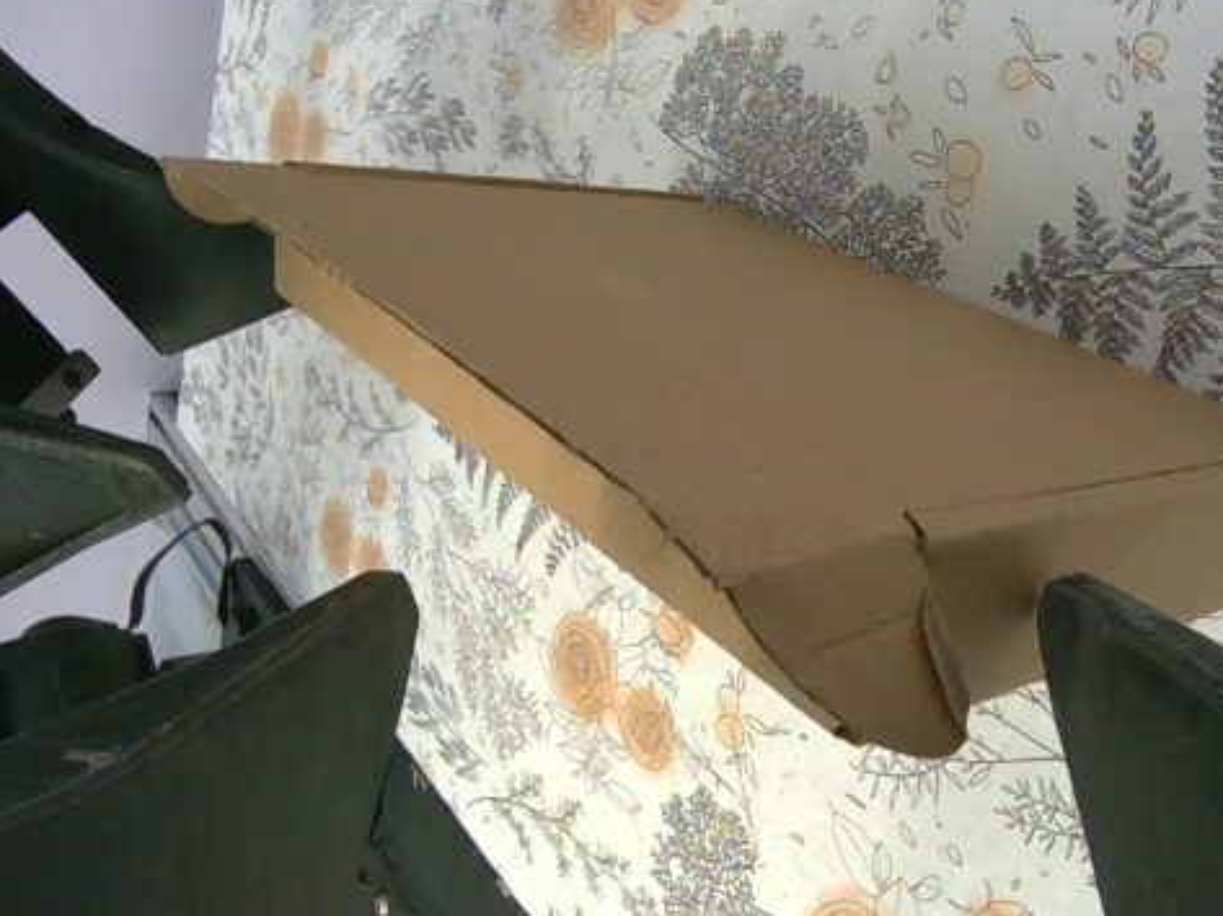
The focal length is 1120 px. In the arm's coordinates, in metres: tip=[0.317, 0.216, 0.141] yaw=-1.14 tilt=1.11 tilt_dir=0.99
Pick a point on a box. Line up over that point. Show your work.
Box: pixel (831, 448)
Spot straight below the gripper: (1195, 530)
Error right in the picture ≈ 0.007 m, after correcting for the viewing angle (in raw pixels, the point is left of the landing spot)
Error up in the picture ≈ 0.019 m
Picture right, in the arm's axes = (cos(yaw), sin(yaw)) = (cos(-1.14), sin(-1.14)) = (0.418, -0.909)
Picture up, in the arm's axes = (-sin(yaw), cos(yaw)) = (0.909, 0.418)
Move = error right × picture right + error up × picture up = 0.007 × (0.418, -0.909) + 0.019 × (0.909, 0.418) = (0.020, 0.002) m
Target = tip + move = (0.317, 0.216) + (0.020, 0.002) = (0.337, 0.218) m
Length of the move = √(0.020² + 0.002²) = 0.02010 m
Lined up before moving (within 0.02 m)? 0.02010 ≥ 0.02, so no
